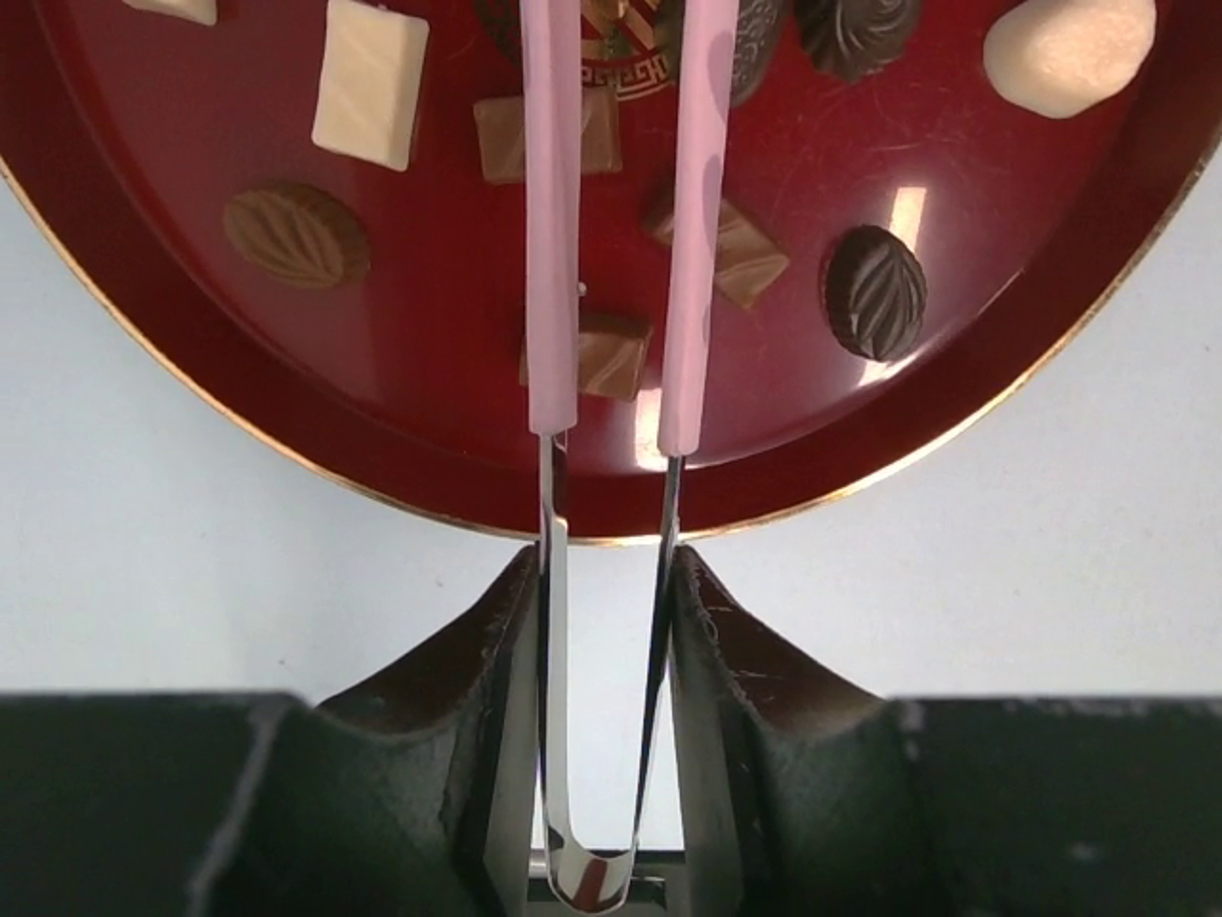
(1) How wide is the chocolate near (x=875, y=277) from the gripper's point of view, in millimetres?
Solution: It's about 26 millimetres across.
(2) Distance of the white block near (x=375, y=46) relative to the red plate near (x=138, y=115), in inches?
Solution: 2.8 inches
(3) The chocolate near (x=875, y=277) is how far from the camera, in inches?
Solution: 7.7 inches or so.
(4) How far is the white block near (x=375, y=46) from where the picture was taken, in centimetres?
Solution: That's 17.2 centimetres.
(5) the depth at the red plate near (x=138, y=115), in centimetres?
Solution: Depth: 19.1 centimetres.
